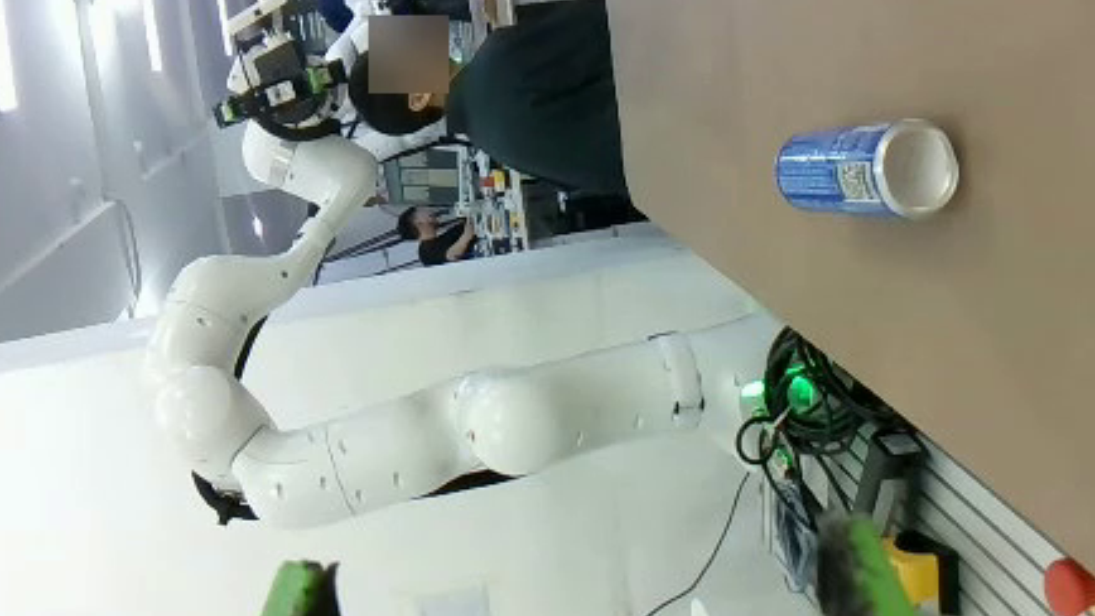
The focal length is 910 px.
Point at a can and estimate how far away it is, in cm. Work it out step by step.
Location: (896, 167)
Opposite edges: (866, 127), (866, 213)
Size in the image = 213 - 127 = 86 px
Physical size: about 4.6 cm
Distance from the camera = focal length * physical size / size in the image = 910 * 4.6 / 86 = 48.7 cm
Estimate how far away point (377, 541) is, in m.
2.076
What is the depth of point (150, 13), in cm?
427.8
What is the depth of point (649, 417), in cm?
98.2
